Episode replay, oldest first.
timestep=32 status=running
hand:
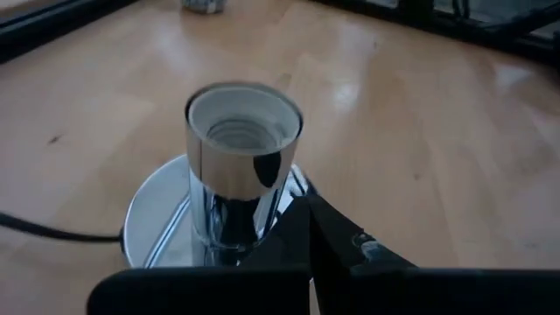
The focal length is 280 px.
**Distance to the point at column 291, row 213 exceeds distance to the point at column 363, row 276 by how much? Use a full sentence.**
The depth gap between the point at column 363, row 276 and the farther point at column 291, row 213 is 3.3 centimeters.

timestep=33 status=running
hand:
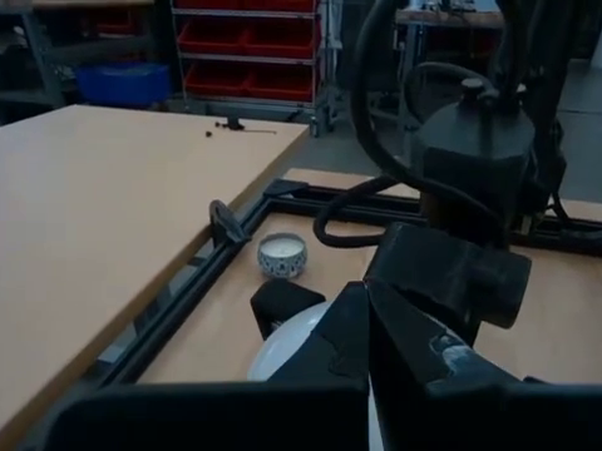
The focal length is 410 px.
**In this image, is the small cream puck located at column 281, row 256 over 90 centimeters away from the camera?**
no

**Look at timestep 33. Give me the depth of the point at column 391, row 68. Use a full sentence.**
From the lens, the point at column 391, row 68 is about 299.4 centimeters away.

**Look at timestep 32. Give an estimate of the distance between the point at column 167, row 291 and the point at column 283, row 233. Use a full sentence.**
The segment joining the point at column 167, row 291 and the point at column 283, row 233 has a length of 4.1 centimeters.

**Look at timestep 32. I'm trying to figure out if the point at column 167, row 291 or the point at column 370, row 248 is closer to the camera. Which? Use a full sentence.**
Of the two, the point at column 167, row 291 and the point at column 370, row 248, the one nearest the camera is the point at column 167, row 291.

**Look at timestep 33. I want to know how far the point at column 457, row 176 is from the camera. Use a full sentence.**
The point at column 457, row 176 sits 19.5 centimeters from the camera.

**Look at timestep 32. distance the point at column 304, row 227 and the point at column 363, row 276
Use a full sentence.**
The straight-line distance between the point at column 304, row 227 and the point at column 363, row 276 is 2.6 centimeters.

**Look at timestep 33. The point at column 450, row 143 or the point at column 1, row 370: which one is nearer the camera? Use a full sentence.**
Between the point at column 450, row 143 and the point at column 1, row 370, the one that comes first in depth is the point at column 450, row 143.

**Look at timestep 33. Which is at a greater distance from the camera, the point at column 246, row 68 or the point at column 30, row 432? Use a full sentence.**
Measured from the camera, the farther of the point at column 246, row 68 and the point at column 30, row 432 is the point at column 246, row 68.

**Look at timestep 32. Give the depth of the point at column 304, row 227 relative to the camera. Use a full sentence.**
From the lens, the point at column 304, row 227 is about 7.8 centimeters away.

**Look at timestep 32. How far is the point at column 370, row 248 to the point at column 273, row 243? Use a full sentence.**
A straight line from the point at column 370, row 248 to the point at column 273, row 243 would be 2.3 centimeters long.

